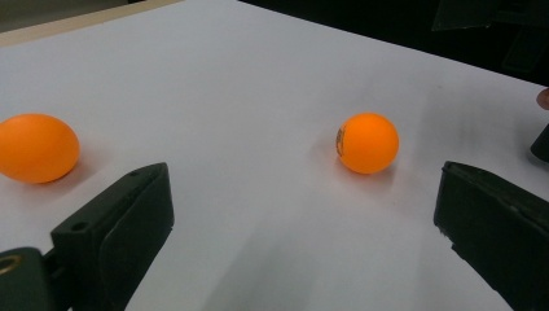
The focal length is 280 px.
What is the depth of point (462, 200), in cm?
7.3
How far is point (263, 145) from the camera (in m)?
0.206
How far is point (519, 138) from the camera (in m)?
0.245
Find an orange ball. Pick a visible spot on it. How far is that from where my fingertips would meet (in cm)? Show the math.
Where the fingertips would meet: at (300, 171), depth ≈ 11.2 cm
Orange ball: at (39, 139), depth ≈ 14.8 cm
Ahead = object depth − fingertip depth = 14.8 − 11.2 = 3.6 cm
Right of the fingertips ≈ -13.5 cm
Down from the fingertips ≈ -1.5 cm
Total distance = √(ahead² + right² + down²) = √(3.6² + (-13.5)² + (-1.5)²) = 14.1 cm
